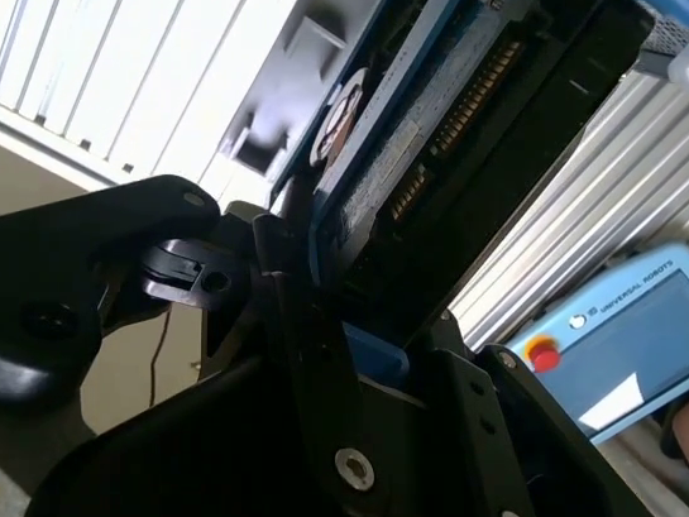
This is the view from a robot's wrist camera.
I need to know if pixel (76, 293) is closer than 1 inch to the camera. nope
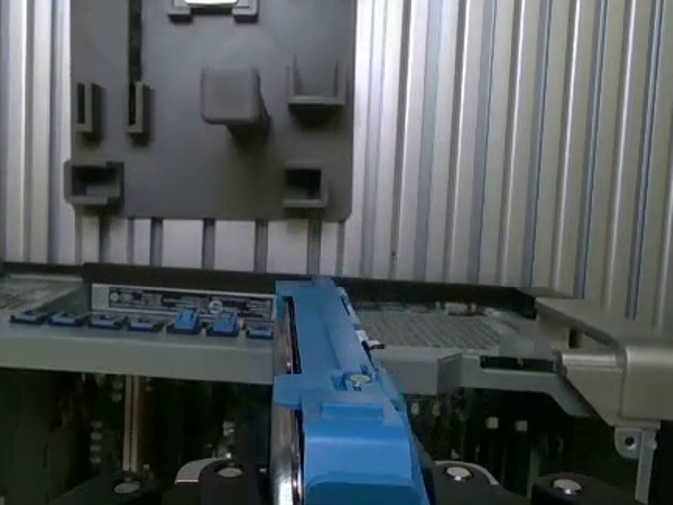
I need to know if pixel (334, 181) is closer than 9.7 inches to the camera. nope
